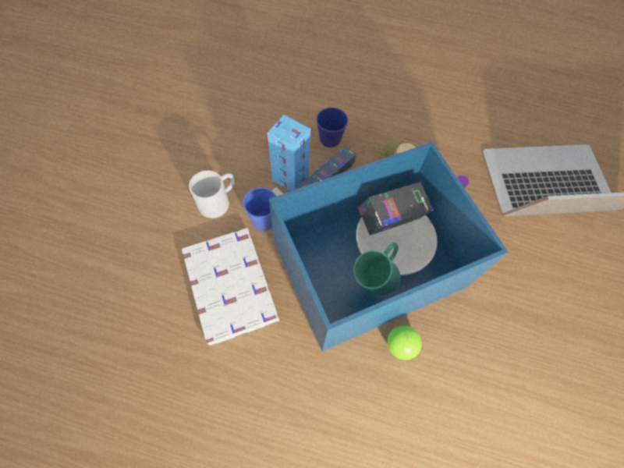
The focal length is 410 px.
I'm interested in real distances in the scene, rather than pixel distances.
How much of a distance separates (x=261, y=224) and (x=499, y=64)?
3.243 ft

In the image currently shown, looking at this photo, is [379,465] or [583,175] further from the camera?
[583,175]

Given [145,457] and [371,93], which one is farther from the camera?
[371,93]

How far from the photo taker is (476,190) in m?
1.147

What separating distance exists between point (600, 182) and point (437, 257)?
0.544m

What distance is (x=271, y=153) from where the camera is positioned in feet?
3.375

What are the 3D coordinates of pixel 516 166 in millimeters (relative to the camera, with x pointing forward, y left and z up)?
(1173, -585, 193)

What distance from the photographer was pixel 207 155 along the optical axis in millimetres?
1175

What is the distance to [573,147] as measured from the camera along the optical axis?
120.9cm

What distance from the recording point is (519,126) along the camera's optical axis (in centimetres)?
125.3

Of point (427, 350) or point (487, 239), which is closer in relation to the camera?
point (487, 239)

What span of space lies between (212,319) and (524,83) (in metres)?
1.210

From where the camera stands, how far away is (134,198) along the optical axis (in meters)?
1.107

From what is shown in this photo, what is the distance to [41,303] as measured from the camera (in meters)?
0.975

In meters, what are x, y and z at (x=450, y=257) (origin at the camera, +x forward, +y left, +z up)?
(1.036, -0.350, -0.060)

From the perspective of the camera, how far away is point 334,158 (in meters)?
1.126

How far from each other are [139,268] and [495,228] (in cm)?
92.9
